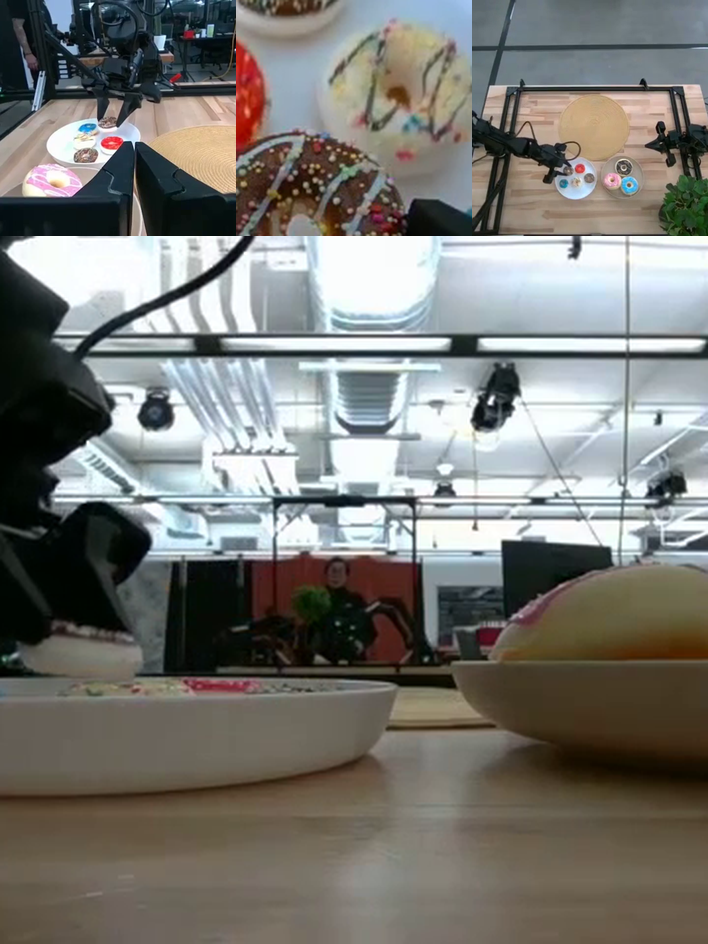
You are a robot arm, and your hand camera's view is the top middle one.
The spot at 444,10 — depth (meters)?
Roughly 0.19 meters
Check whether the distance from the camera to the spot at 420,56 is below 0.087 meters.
No
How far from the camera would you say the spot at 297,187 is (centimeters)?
Roughly 11 centimeters
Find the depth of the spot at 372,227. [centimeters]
Roughly 11 centimeters
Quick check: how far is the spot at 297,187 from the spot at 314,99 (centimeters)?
Roughly 6 centimeters
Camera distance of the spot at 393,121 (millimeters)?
Roughly 147 millimeters
